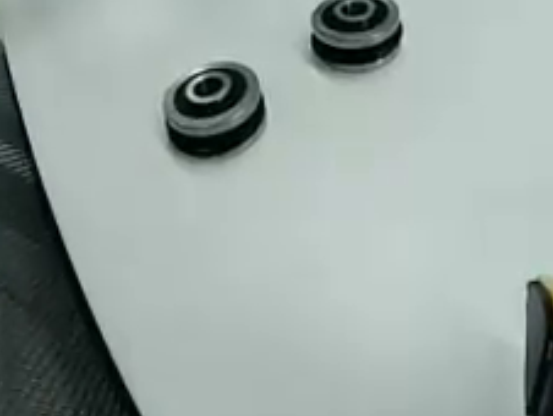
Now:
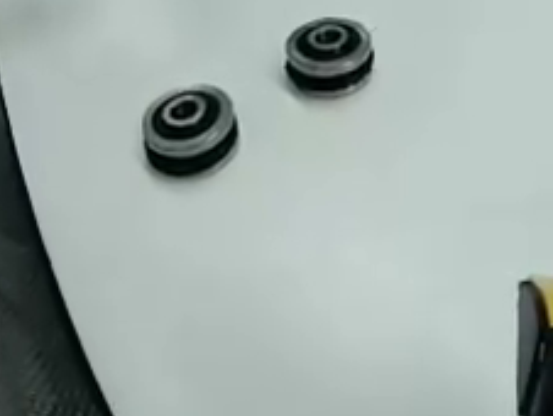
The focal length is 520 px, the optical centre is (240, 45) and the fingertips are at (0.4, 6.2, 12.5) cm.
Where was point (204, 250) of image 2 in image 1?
[232, 233]
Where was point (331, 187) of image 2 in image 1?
[364, 162]
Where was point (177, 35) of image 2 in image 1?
[192, 19]
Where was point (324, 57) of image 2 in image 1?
[351, 29]
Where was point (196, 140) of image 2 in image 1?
[221, 118]
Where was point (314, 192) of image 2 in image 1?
[346, 168]
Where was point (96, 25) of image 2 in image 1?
[107, 15]
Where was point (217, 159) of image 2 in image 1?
[242, 138]
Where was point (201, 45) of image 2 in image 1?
[220, 25]
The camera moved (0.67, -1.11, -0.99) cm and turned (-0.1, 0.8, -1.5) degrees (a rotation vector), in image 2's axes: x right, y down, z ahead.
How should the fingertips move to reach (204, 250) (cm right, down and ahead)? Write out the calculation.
Same point in image 1: (232, 233)
Lens distortion: too large to triangulate
Depth ≈ 18.9 cm
Right of the camera ≈ -1.4 cm
Down from the camera ≈ 7.9 cm
From the fingertips = (right, down, depth) - fingertips = (-1.4, 7.9, 18.9) - (0.4, 6.2, 12.5) = (-1.8, 1.7, 6.4) cm
Between the fingers? no
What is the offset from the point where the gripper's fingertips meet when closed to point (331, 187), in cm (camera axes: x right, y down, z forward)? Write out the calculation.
Same point in image 1: (364, 162)
Lens distortion: small
With the camera's turn undone = (364, 162) rotated by (0.1, -0.8, 1.5) degrees = (353, 164)
Disparity in y = 164 - 187 = -23 px
Pixels from centre = 164 - 45 = 119 px
Depth = (focal length · move down - pixels from centre · move ahead) / disparity = (520 · (-1.11) - 119 · (-0.99)) / (-23) = (-577.2 - (-117.81)) / (-23) = -459.39 / (-23) = 20.0 cm
Right of the camera ≈ 3.6 cm
Down from the camera ≈ 5.7 cm
From the fingertips = (right, down, depth) - fingertips = (3.6, 5.7, 20.0) - (0.4, 6.2, 12.5) = (3.2, -0.5, 7.5) cm
Between the fingers? no
